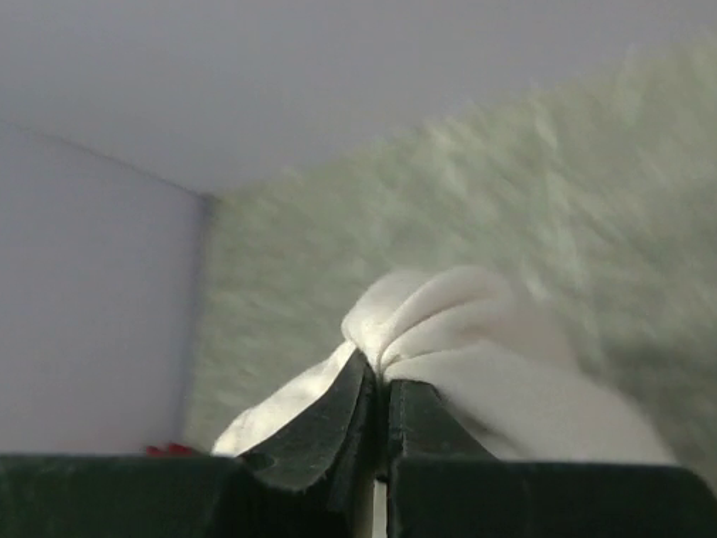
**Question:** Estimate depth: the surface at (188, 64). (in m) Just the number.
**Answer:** 0.555

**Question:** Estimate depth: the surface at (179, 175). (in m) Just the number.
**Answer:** 0.829

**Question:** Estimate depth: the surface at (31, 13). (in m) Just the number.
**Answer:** 0.516

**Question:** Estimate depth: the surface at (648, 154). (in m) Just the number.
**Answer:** 0.462

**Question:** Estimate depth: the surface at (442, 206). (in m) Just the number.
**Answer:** 0.607

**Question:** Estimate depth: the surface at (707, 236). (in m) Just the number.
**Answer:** 0.411

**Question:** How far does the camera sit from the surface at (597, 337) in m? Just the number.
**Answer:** 0.450

